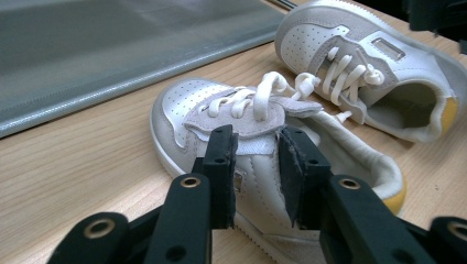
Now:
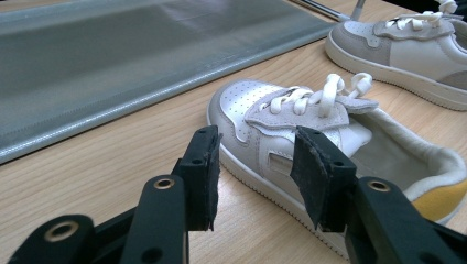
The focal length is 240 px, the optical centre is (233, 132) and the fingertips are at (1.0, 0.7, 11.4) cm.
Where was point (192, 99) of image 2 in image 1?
[141, 99]
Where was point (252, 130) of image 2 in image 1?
[190, 135]
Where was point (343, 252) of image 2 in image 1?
[283, 262]
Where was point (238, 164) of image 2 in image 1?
[178, 171]
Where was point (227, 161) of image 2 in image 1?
[168, 167]
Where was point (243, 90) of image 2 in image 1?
[189, 90]
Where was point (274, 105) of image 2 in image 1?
[213, 107]
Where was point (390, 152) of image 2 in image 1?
[338, 158]
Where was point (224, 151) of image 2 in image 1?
[164, 157]
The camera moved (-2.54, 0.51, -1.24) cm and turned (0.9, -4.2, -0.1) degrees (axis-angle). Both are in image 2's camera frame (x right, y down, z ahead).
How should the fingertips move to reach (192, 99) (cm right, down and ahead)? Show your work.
Same point in image 1: (141, 99)
Lens distortion: small
Corrected for the turn = (141, 99) rotated by (-0.9, 4.2, 0.1) degrees = (161, 103)
Parallax in x = 161 - 192 = -31 px
Pixels from centre = 161 - 233 = -72 px
Depth = (focal length * move right - pixels from centre * move ahead) / parallax = (240 * (-2.54) - (-72) * (-1.24)) / (-31) = (-609.6 - 89.28) / (-31) = -698.88 / (-31) = 22.5 cm
Right of the camera = (x - centre x) * depth / focal length = (192 - 233) * 22.5 / 240 = -3.8 cm
Down from the camera = (y - centre y) * depth / focal length = (99 - 132) * 22.5 / 240 = -3.1 cm
From the fingertips = (right, down, depth) - fingertips = (-3.8, -3.1, 22.5) - (1.0, 0.7, 11.4) = (-4.8, -3.8, 11.1) cm
Between the fingers? no
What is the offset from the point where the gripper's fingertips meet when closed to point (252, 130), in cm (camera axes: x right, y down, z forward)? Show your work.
Same point in image 1: (190, 135)
Lens distortion: small
Corrected for the turn = (190, 135) rotated by (-0.9, 4.2, 0.1) degrees = (208, 139)
Parallax in x = 208 - 252 = -44 px
Pixels from centre = 208 - 233 = -25 px
Depth = (focal length * move right - pixels from centre * move ahead) / parallax = (240 * (-2.54) - (-25) * (-1.24)) / (-44) = (-609.6 - 31) / (-44) = -640.6 / (-44) = 14.6 cm
Right of the camera = (x - centre x) * depth / focal length = (252 - 233) * 14.6 / 240 = 1.2 cm
Down from the camera = (y - centre y) * depth / focal length = (130 - 132) * 14.6 / 240 = -0.1 cm
From the fingertips = (right, down, depth) - fingertips = (1.2, -0.1, 14.6) - (1.0, 0.7, 11.4) = (0.2, -0.8, 3.2) cm
Between the fingers? no
